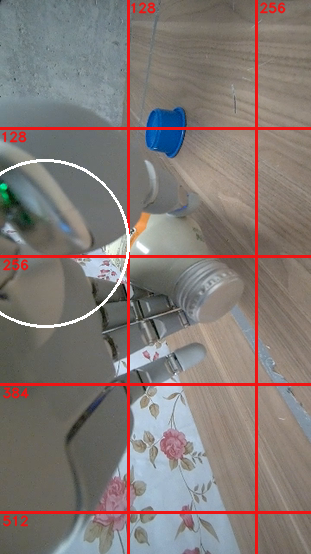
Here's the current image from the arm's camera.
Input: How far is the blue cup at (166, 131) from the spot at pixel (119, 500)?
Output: approximately 629 mm
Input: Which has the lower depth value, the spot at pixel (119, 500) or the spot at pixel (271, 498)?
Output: the spot at pixel (271, 498)
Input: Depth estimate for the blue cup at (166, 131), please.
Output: approximately 348 mm
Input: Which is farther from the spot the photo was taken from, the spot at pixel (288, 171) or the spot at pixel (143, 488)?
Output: the spot at pixel (143, 488)
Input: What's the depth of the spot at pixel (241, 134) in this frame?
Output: approximately 240 mm
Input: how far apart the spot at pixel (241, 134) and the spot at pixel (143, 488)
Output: approximately 556 mm
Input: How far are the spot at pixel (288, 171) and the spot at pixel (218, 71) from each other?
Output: approximately 195 mm
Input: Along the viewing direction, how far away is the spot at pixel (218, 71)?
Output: approximately 266 mm
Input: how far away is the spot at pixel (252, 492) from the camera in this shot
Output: approximately 271 mm
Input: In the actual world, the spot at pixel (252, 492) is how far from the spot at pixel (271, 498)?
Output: approximately 38 mm
